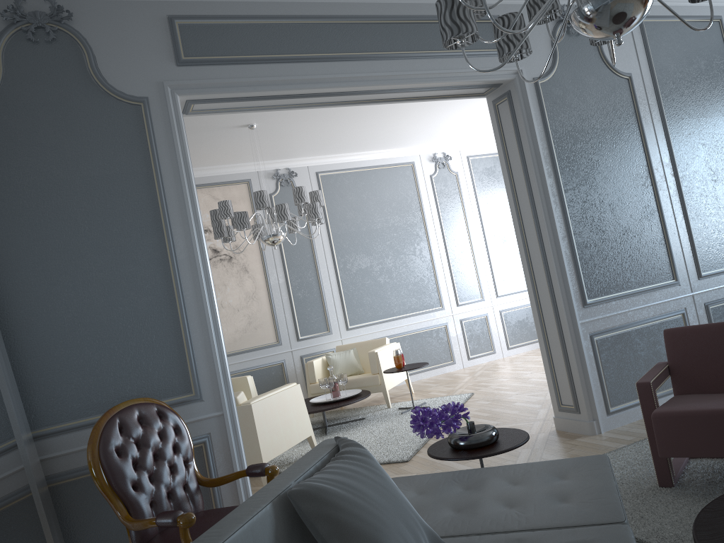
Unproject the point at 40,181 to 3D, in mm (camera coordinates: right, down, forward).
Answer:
(-1403, -346, 2738)

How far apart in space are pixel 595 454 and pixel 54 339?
8.96ft

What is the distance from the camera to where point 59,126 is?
2.80 meters

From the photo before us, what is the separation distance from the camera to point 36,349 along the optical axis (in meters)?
2.64

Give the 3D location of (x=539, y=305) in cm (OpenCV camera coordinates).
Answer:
(111, 28, 395)

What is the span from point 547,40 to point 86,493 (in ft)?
11.7

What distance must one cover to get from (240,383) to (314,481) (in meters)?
4.71

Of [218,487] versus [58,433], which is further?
[218,487]

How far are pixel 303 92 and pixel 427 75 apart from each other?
75 centimetres

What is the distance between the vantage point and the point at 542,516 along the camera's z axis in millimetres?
1719

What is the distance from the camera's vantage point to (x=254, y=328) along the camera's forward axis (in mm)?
6665

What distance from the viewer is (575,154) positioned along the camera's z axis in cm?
392

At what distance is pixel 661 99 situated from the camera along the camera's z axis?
425 centimetres

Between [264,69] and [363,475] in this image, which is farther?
[264,69]

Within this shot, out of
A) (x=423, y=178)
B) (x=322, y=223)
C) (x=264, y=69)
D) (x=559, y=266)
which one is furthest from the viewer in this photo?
(x=423, y=178)

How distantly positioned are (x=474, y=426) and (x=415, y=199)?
5300 mm

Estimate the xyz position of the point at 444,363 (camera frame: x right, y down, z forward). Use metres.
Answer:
(0.98, 1.22, 7.48)

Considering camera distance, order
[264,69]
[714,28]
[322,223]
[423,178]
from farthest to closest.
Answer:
[423,178], [322,223], [714,28], [264,69]

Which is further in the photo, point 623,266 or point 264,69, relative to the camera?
point 623,266

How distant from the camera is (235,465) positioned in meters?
2.88

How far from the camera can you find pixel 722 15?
15.2 ft

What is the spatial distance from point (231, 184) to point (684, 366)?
5010 millimetres

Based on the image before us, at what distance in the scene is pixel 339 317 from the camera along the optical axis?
23.1 feet
